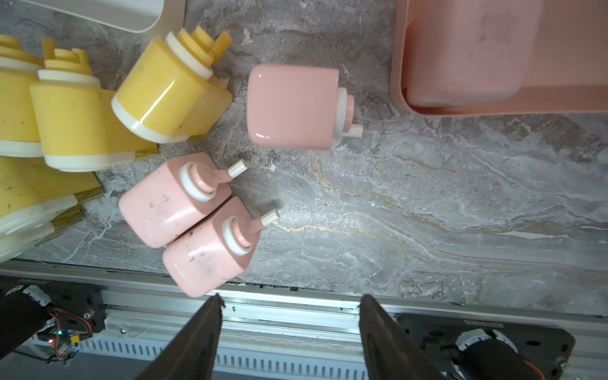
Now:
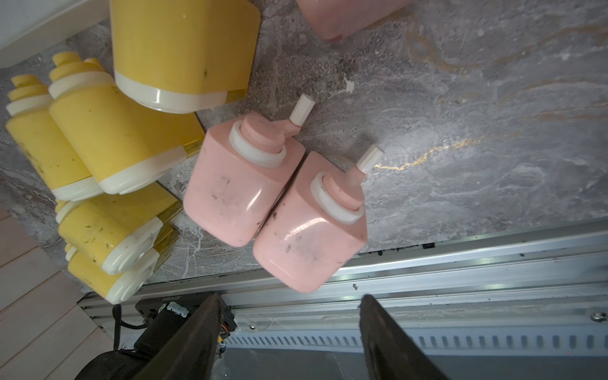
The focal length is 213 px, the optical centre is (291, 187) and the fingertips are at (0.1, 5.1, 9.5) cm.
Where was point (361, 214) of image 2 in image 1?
[248, 251]
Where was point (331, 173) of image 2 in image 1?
[239, 219]
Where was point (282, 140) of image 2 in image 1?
[216, 185]
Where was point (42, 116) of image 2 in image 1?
[14, 78]
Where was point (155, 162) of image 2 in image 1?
[107, 159]
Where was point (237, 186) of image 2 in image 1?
[171, 204]
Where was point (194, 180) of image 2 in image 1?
[139, 188]
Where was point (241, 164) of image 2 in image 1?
[181, 192]
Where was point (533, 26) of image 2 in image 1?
[363, 183]
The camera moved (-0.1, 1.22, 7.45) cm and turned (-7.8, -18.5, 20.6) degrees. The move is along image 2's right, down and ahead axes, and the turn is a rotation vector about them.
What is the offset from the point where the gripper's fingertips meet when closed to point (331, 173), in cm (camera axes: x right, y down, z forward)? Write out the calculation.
Match in image 1: (239, 219)
Lens distortion: small, but non-square pixels can throw off triangulation
Depth ~ 12.3 cm
Right of the camera = (x - centre x) * depth / focal length = (331 - 291) * 12.3 / 213 = 2.3 cm
Down from the camera = (y - centre y) * depth / focal length = (173 - 187) * 12.3 / 213 = -0.8 cm
From the fingertips = (right, down, depth) - fingertips = (2.3, -0.8, 12.3) - (0.1, 5.1, 9.5) = (2.2, -5.9, 2.8) cm
Is that point where the fingertips would close? no
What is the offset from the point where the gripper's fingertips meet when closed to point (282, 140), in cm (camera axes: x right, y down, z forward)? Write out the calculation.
Match in image 1: (216, 185)
Lens distortion: small, but non-square pixels can throw off triangulation
Depth ~ 12.5 cm
Right of the camera ~ -0.5 cm
Down from the camera ~ -2.6 cm
From the fingertips = (right, down, depth) - fingertips = (-0.5, -2.6, 12.5) - (0.1, 5.1, 9.5) = (-0.6, -7.7, 3.0) cm
Is that point where the fingertips would close? no
